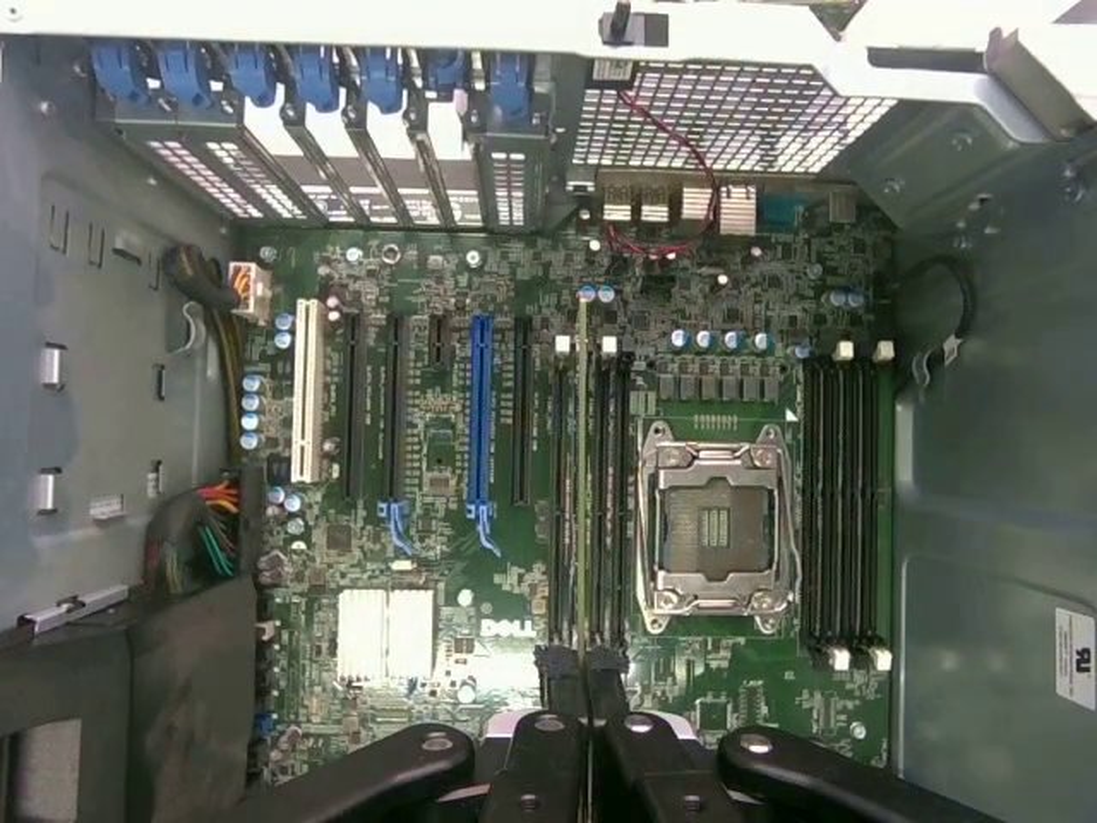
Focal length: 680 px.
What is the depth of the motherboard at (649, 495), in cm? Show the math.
Actual size ≈ 30.4 cm
Opposite edges: (268, 505), (890, 490)
Size in pixels = √((890 − 268)² + (505 − 490)²) = 622 px
Distance from the camera = focal length × actual size / size in pixels = 680 × 30.4 / 622 = 33.2 cm
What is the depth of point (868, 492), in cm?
33.3
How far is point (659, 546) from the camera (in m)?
0.328
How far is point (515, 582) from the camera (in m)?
0.328
